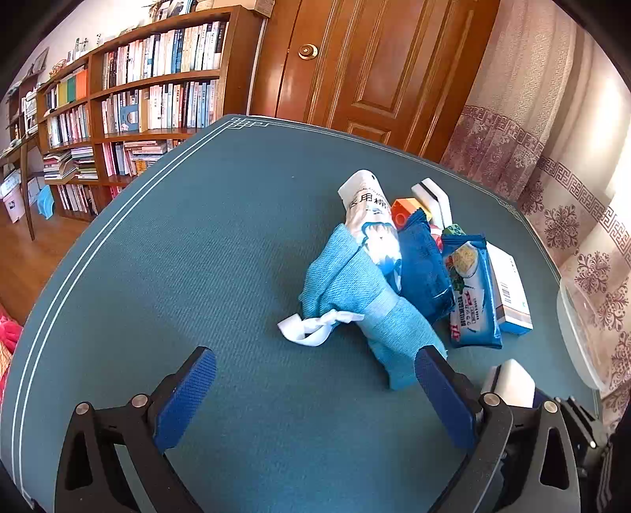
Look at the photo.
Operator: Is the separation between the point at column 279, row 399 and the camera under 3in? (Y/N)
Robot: N.
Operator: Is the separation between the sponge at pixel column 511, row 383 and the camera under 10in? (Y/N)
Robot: Y.
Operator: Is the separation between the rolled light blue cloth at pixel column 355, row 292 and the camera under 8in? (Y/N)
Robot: Y.
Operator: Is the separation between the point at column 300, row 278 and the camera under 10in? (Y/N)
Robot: Y.
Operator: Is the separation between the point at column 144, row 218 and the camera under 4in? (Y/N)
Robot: N.
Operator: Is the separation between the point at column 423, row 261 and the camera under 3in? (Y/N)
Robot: N.
